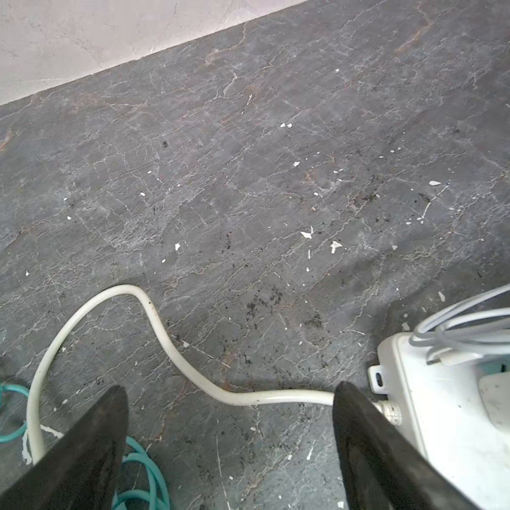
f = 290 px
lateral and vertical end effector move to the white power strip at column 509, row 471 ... right by 13.8 cm and down by 7.1 cm
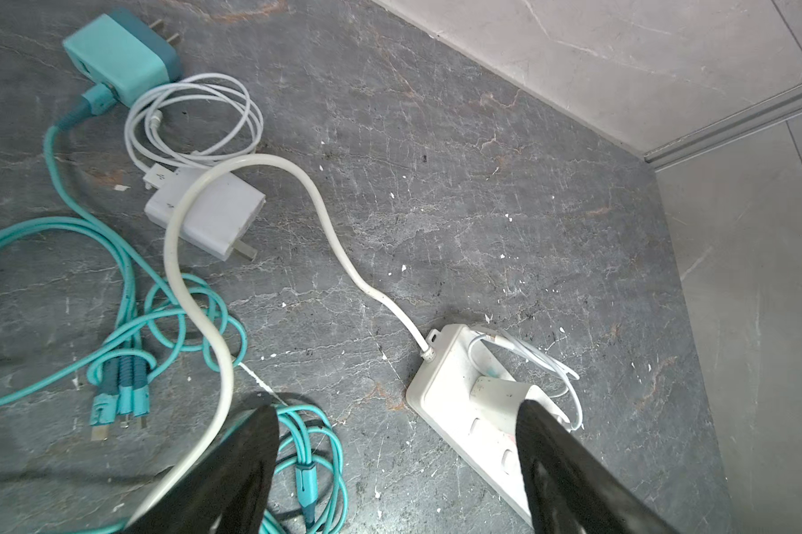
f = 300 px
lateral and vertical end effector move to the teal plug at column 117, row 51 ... left by 18.3 cm and up by 10.9 cm
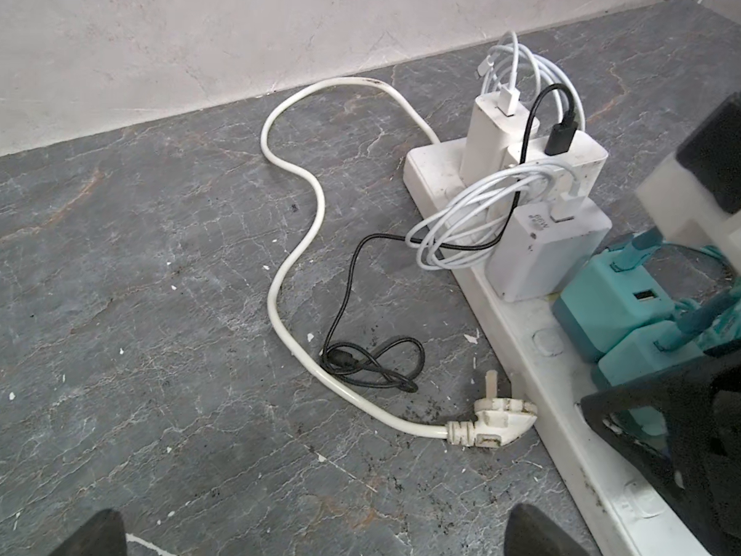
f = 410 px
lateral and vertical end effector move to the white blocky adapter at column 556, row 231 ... right by 13.6 cm and up by 1.6 cm
